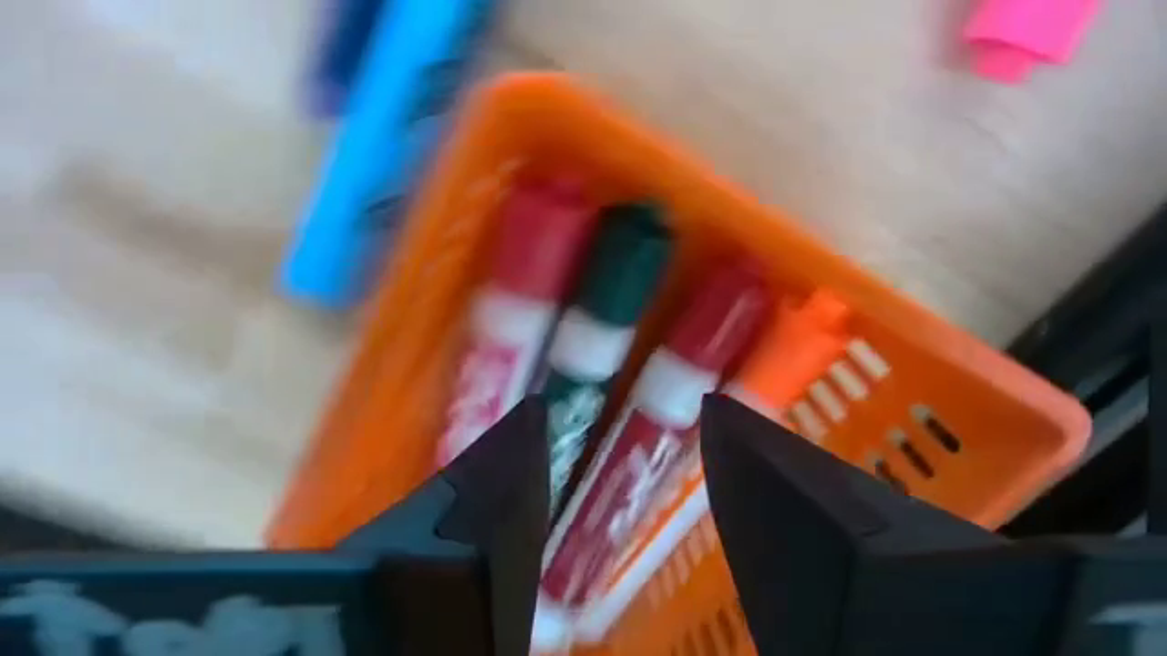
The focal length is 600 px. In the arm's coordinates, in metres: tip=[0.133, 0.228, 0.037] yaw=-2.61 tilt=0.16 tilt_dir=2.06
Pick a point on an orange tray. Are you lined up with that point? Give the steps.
Orange tray: pixel (744, 223)
Spot straight below the gripper: (628, 348)
Error right in the image ~ 0.015 m
Error up in the image ~ 0.036 m
Image right, in the arm's axes = (cos(yaw), sin(yaw)) = (cos(-2.61), sin(-2.61)) = (-0.862, -0.507)
Image up, in the arm's axes = (-sin(yaw), cos(yaw)) = (0.507, -0.862)
Move = error right * image right + error up * image up = 0.015 * (-0.862, -0.507) + 0.036 * (0.507, -0.862) = (0.005, -0.039) m
Goal = tip + move = (0.133, 0.228) + (0.005, -0.039) = (0.138, 0.189) m
Length of the move = sqrt(0.005**2 + (-0.039)**2) = 0.039 m
Lined up (within 0.02 m)? 0.039 >= 0.02, so no
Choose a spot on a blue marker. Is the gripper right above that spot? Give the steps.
Blue marker: pixel (374, 166)
Spot straight below the gripper: (628, 348)
Error right in the image ~ -0.054 m
Error up in the image ~ 0.038 m
Image right, in the arm's axes = (cos(yaw), sin(yaw)) = (cos(-2.61), sin(-2.61)) = (-0.862, -0.507)
Image up, in the arm's axes = (-sin(yaw), cos(yaw)) = (0.507, -0.862)
Move = error right * image right + error up * image up = -0.054 * (-0.862, -0.507) + 0.038 * (0.507, -0.862) = (0.066, -0.005) m
Goal = tip + move = (0.133, 0.228) + (0.066, -0.005) = (0.199, 0.223) m
Length of the move = sqrt(0.066**2 + (-0.005)**2) = 0.066 m
Lined up (within 0.02 m)? 0.066 >= 0.02, so no
